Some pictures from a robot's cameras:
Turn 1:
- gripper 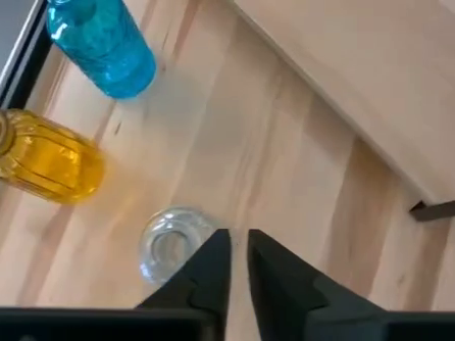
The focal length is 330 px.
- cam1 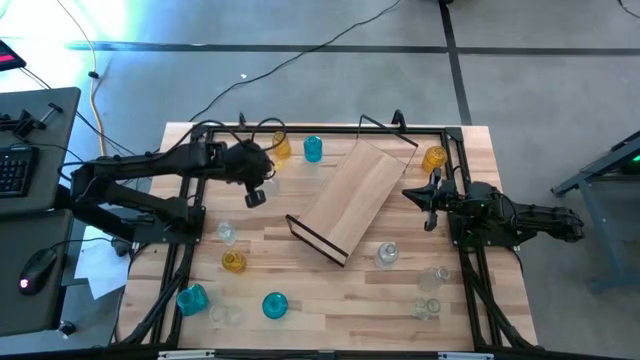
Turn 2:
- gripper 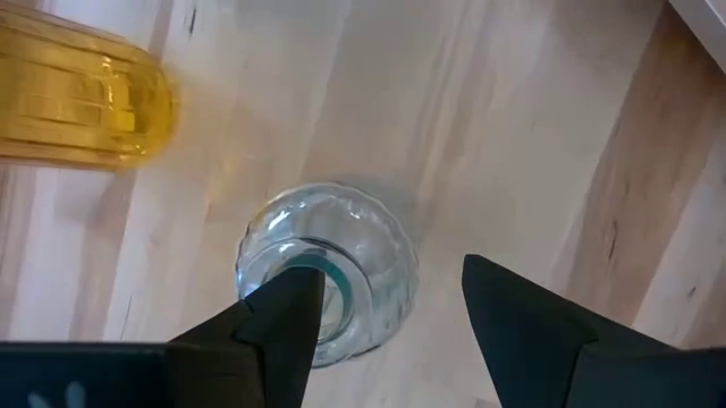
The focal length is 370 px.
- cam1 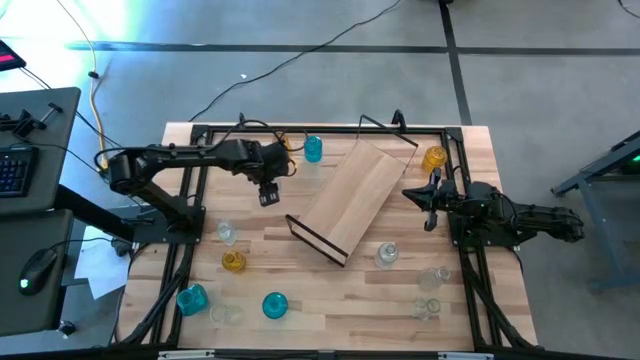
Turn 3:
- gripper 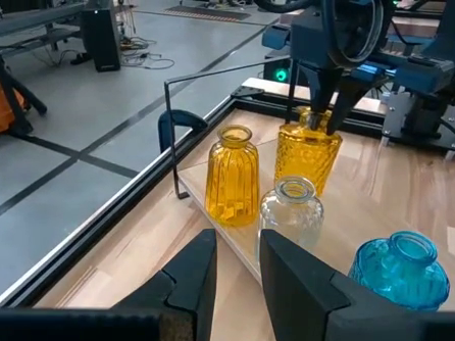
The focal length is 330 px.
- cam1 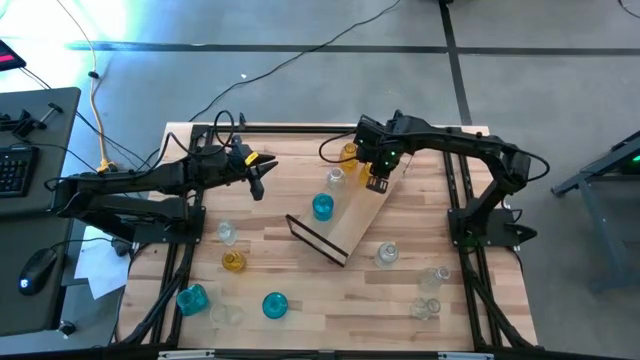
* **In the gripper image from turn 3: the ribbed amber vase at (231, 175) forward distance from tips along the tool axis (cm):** 24
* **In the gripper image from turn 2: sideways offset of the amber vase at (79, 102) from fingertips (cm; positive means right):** -13
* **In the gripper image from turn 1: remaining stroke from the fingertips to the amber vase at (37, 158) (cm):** 14
